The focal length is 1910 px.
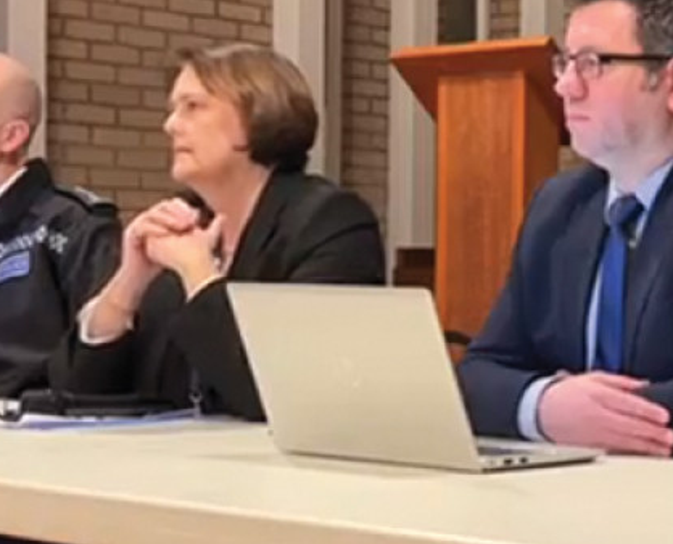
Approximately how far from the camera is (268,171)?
9.32 feet

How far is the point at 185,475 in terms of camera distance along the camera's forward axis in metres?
1.75

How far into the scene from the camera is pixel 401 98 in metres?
7.55

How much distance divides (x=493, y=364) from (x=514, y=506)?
2.96ft

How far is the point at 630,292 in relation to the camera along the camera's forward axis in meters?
2.32

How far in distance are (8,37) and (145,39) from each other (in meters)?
0.65

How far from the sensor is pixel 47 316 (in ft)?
10.5

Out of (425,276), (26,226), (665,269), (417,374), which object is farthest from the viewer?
(425,276)

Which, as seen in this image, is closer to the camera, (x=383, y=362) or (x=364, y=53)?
(x=383, y=362)

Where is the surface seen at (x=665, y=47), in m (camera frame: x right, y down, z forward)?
(0.41, -0.28, 2.40)

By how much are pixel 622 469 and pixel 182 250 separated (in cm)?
84

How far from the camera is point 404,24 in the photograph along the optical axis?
297 inches

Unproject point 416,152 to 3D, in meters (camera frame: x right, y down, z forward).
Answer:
(0.32, -0.48, 7.57)

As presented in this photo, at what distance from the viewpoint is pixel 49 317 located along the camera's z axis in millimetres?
3193

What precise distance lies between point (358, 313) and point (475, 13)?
6.81 m

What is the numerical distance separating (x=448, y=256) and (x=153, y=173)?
6.78ft

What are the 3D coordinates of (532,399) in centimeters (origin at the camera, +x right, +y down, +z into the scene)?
(23, 15, 223)

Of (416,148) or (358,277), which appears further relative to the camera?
(416,148)

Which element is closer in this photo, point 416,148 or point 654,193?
point 654,193

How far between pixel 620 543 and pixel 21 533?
60cm

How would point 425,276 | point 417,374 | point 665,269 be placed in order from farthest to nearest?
point 425,276
point 665,269
point 417,374

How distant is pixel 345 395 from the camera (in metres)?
1.88

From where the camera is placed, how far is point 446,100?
15.0 ft
